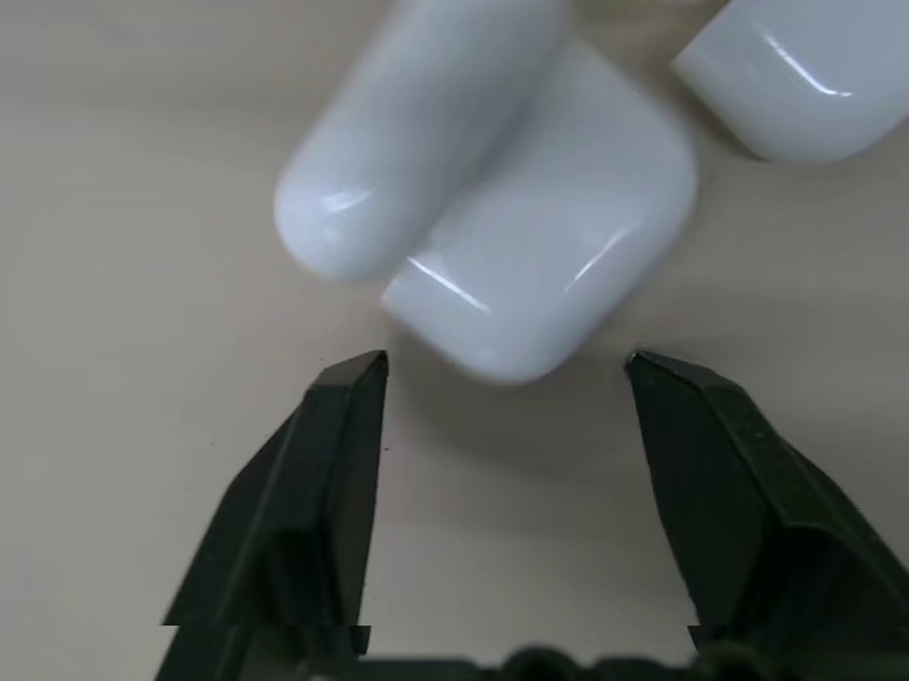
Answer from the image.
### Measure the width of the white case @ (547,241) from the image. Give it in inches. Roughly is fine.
1

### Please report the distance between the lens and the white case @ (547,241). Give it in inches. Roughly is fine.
3

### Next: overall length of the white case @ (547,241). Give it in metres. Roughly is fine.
0.05

